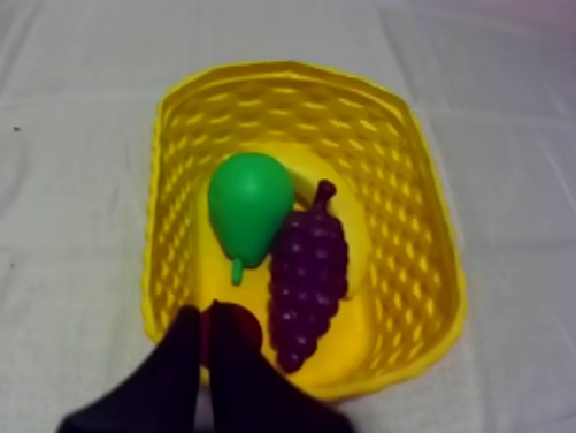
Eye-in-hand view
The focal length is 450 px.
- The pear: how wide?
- roughly 5.5 centimetres
